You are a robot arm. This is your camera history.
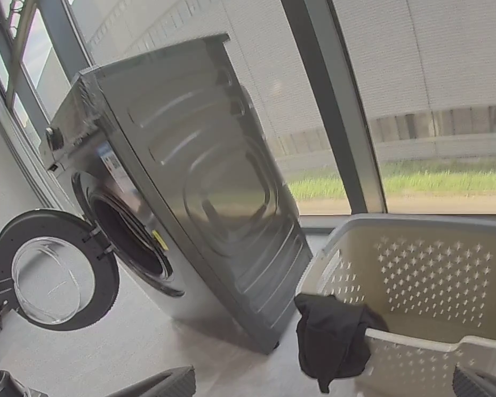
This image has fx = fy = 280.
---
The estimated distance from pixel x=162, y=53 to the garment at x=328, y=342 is 0.644 metres.
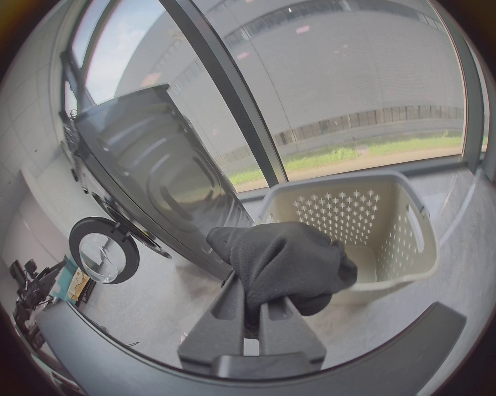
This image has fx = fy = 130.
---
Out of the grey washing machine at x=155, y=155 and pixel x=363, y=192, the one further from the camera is the grey washing machine at x=155, y=155.
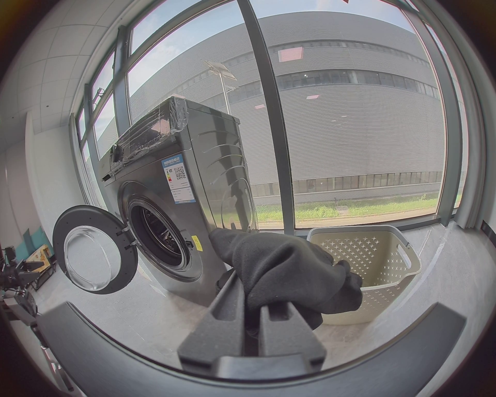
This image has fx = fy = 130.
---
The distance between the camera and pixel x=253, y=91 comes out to 0.692 metres.
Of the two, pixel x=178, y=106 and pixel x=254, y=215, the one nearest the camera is pixel x=178, y=106.
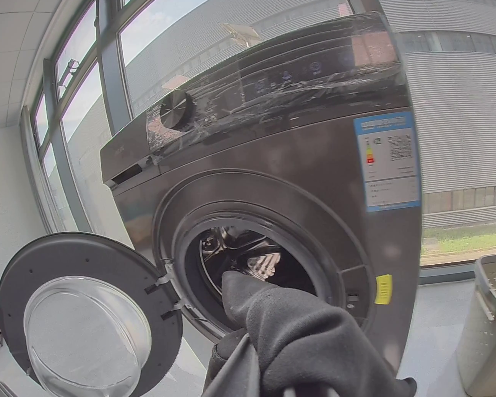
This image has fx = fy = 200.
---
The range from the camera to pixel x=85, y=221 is 2.064 metres.
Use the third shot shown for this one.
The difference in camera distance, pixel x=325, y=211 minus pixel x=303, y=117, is 0.203 metres.
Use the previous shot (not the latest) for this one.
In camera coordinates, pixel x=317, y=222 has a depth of 0.912 metres.
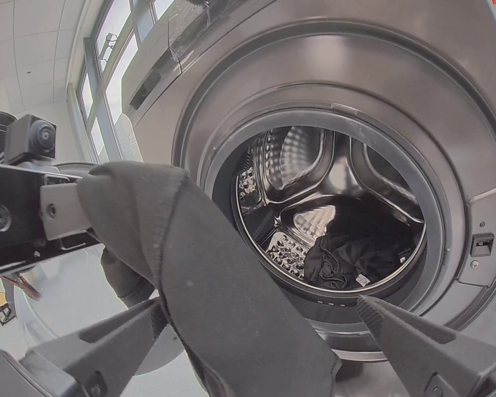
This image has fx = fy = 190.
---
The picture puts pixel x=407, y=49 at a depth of 0.090 metres.
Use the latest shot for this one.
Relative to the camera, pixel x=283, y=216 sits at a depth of 0.594 metres.
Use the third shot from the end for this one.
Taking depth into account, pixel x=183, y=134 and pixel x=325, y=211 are 0.945 metres apart.
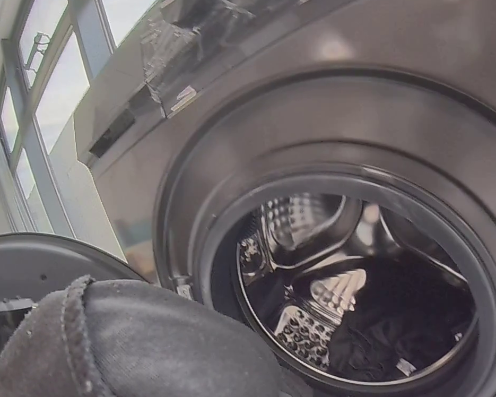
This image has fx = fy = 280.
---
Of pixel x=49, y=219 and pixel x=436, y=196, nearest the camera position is pixel x=436, y=196.
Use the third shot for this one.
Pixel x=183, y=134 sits 0.249 metres from the camera.
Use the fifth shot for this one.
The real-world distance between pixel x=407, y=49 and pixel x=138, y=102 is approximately 0.386 metres.
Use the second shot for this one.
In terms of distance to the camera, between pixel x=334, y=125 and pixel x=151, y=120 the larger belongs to pixel x=334, y=125.
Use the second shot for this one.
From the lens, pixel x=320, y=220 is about 0.429 metres away.
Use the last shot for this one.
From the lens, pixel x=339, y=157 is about 0.199 metres away.
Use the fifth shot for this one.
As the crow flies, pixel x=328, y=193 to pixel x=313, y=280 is 0.230 metres.
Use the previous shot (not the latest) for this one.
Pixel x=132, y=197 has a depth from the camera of 0.078 metres.
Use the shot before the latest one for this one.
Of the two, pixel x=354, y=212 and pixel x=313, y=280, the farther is pixel x=354, y=212.
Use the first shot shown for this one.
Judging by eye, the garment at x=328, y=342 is 0.372 metres from the camera.
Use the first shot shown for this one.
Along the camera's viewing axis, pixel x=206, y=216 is 0.638 metres out.
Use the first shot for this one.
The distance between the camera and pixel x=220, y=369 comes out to 0.811 metres.
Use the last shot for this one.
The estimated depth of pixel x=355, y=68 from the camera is 0.170 metres.
